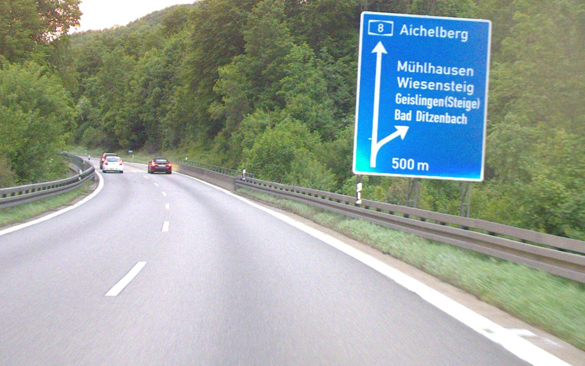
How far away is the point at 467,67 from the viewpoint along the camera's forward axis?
45234 mm

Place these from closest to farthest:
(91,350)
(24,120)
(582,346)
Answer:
(91,350)
(582,346)
(24,120)

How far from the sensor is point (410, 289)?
17.8m

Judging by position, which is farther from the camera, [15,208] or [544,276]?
[15,208]

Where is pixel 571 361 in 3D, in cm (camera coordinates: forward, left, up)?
(1116, -235, -149)

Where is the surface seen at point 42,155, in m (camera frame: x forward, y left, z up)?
(69.52, 13.29, 1.44)

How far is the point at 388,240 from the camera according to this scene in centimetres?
2802

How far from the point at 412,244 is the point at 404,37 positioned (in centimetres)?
2113

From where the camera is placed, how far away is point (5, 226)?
3401cm

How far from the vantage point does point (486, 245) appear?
69.7 feet

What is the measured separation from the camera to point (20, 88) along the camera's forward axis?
68494 millimetres

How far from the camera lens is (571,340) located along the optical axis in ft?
41.5

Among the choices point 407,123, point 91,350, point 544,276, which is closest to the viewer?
point 91,350

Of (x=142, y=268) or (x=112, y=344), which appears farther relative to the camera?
(x=142, y=268)

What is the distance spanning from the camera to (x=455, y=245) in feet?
78.8

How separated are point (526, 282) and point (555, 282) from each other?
416 millimetres

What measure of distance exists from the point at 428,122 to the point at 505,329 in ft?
105

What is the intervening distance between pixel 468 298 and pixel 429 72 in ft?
95.2

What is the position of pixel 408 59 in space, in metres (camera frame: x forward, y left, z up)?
(45.04, -3.95, 4.18)

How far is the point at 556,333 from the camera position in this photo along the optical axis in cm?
1316

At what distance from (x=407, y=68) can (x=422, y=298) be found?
95.3 ft

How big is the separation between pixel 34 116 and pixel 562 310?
156 feet

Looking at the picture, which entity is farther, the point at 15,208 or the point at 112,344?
the point at 15,208
